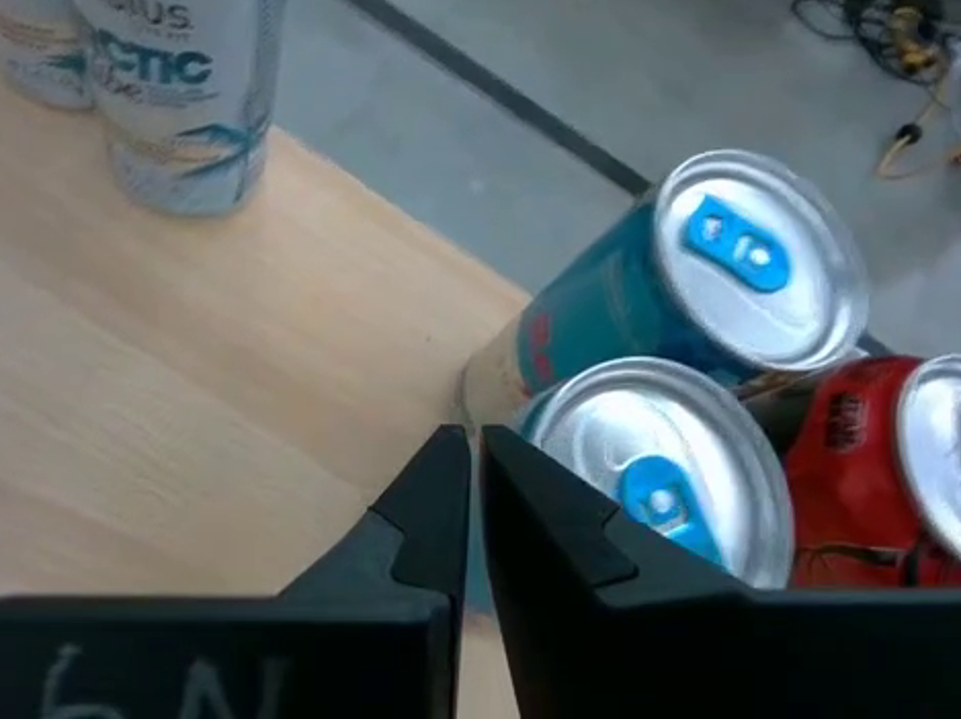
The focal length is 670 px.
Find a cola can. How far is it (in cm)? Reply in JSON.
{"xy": [933, 482], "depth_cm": 14.8}
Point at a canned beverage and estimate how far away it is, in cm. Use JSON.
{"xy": [642, 425], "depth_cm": 12.0}
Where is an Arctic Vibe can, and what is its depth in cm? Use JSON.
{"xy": [183, 44], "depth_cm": 16.6}
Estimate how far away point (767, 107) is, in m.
1.894
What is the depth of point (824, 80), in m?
2.004
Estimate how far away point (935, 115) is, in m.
2.102
